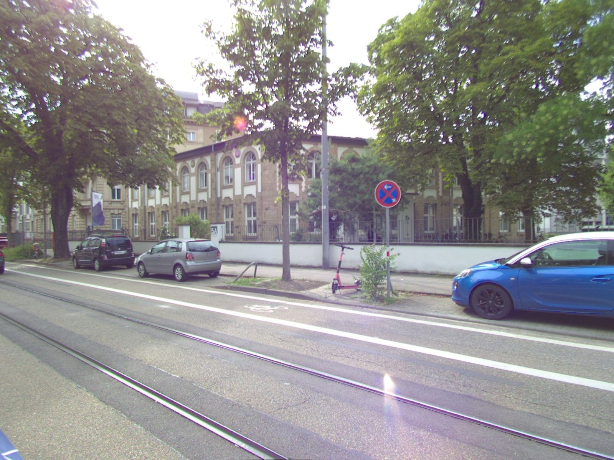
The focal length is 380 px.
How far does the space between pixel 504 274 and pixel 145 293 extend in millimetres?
8262

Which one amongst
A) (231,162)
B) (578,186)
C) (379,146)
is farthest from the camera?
(231,162)

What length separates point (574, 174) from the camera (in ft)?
54.4

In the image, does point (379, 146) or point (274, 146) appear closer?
point (274, 146)

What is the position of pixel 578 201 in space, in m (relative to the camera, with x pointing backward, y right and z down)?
(-16.48, 11.11, -1.13)

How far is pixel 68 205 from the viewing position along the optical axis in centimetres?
2280

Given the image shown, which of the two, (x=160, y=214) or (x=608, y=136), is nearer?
(x=608, y=136)

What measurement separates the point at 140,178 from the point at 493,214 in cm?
2779

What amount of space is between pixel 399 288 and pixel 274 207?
1642 cm

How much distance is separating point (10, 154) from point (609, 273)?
32.0 meters

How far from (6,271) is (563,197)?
23020 millimetres

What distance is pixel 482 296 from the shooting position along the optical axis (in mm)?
6871

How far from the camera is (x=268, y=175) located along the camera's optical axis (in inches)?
992

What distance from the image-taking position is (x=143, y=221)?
116 feet

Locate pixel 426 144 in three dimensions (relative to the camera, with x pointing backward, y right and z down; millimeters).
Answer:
(-21410, 6497, -4542)

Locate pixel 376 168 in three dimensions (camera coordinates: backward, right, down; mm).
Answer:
(-20104, 3576, -3104)

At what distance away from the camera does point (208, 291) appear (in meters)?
10.5

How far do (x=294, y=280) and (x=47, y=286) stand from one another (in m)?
7.72

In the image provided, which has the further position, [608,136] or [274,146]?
[608,136]

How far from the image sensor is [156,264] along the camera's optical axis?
13470 millimetres

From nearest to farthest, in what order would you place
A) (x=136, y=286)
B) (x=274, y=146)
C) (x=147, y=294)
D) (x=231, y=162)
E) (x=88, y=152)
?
(x=147, y=294) < (x=274, y=146) < (x=136, y=286) < (x=88, y=152) < (x=231, y=162)

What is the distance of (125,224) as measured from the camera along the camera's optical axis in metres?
45.9

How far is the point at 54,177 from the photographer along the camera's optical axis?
21.3m
